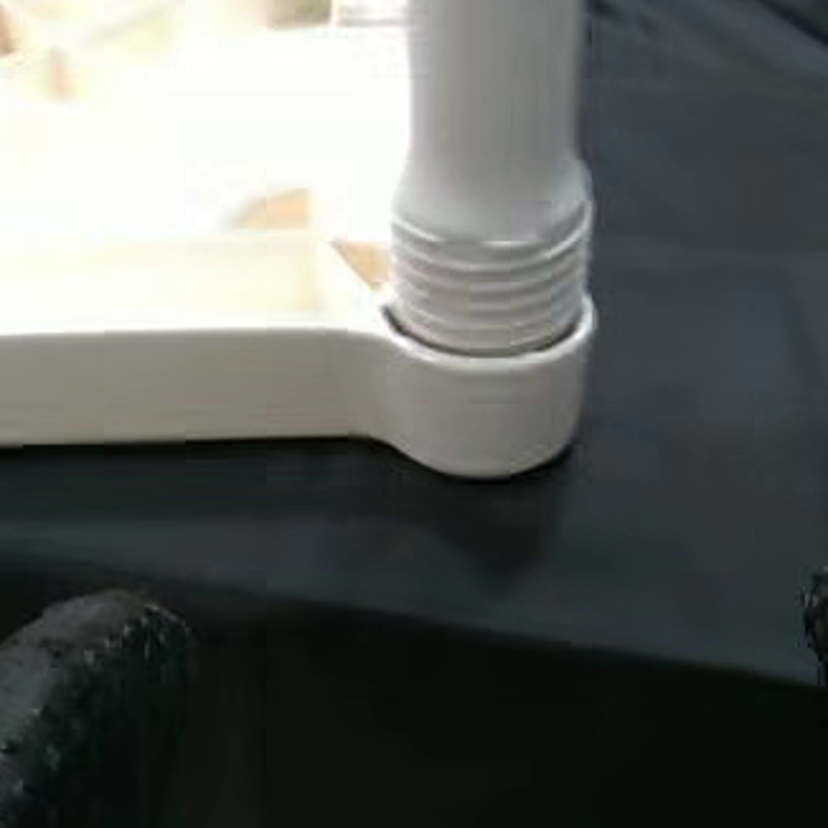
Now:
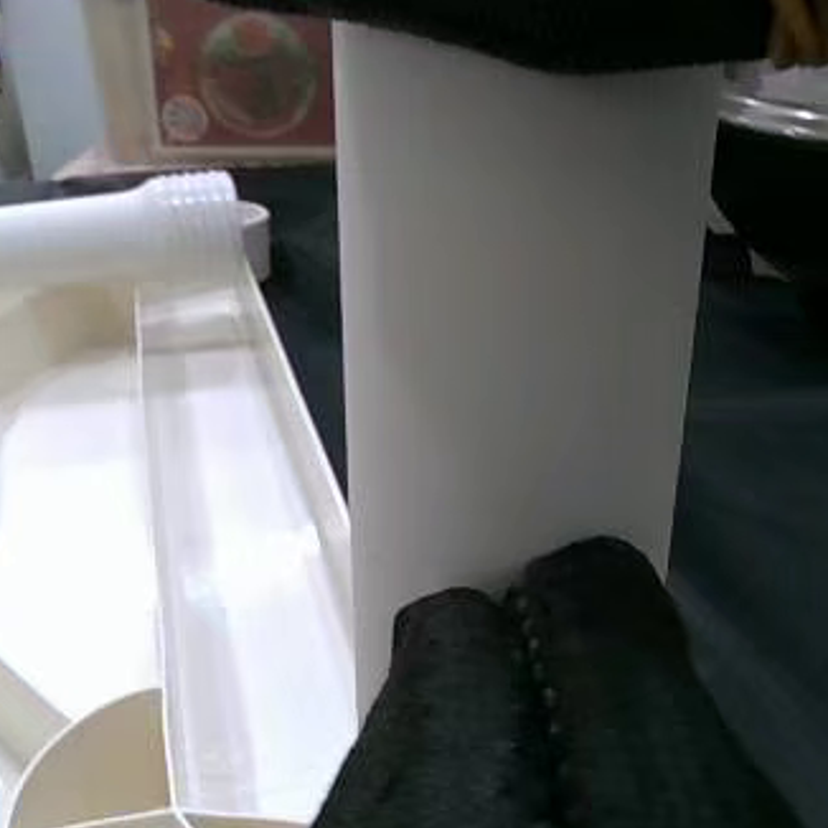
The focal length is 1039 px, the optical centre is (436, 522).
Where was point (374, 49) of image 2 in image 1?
out of view
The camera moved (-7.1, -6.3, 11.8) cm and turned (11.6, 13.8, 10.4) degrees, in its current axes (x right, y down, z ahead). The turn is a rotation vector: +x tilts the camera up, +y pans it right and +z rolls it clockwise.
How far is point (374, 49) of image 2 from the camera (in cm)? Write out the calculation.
In image 1: out of view, so can't triangulate
Estimated depth ≈ 8.4 cm
